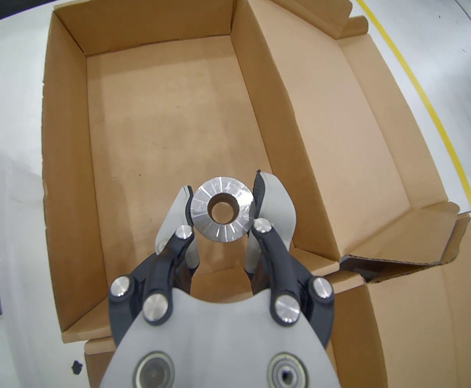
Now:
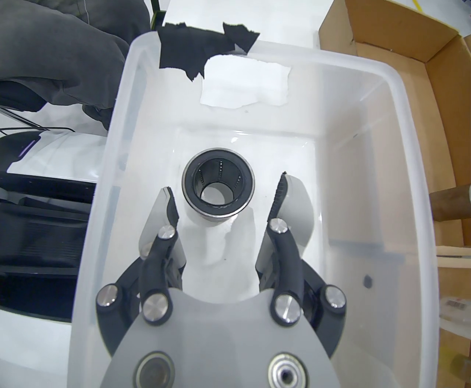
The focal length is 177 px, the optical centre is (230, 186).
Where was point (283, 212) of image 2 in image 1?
moved
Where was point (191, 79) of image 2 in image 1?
out of view
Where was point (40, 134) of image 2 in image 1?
out of view
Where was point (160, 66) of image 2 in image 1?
out of view
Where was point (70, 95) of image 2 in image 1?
out of view
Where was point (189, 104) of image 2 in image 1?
out of view
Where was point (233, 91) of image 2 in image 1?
out of view
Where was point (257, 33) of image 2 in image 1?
out of view
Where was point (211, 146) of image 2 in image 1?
out of view
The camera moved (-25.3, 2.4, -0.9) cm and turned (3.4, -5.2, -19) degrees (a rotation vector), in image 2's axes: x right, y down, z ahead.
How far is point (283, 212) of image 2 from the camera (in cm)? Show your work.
In image 1: it moved, so can't triangulate
Estimated depth ≈ 9.7 cm
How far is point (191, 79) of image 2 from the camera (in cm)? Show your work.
In image 1: out of view, so can't triangulate
Estimated depth ≈ 14.2 cm
